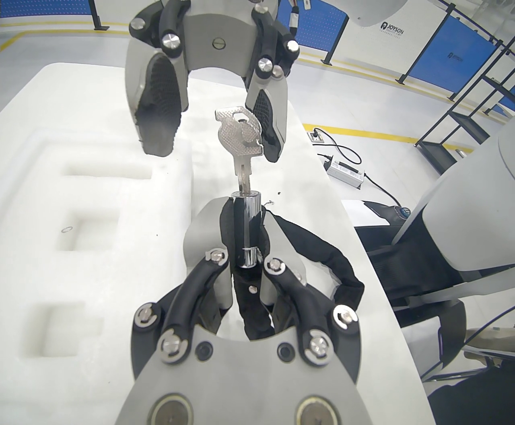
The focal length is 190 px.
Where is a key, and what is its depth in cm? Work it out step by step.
Pixel: (241, 138)
Edge pixels: (235, 106), (248, 192)
Size in the image = √((248 − 235)² + (192 − 106)²) = 87 px
Physical size ≈ 4.6 cm
Depth = focal length × physical size ÷ size in the image = 190 × 4.6 ÷ 87 = 10.0 cm
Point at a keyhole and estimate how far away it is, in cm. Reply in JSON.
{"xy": [245, 196], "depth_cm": 11.0}
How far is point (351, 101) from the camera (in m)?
2.177
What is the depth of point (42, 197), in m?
0.194
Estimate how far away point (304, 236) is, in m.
0.269
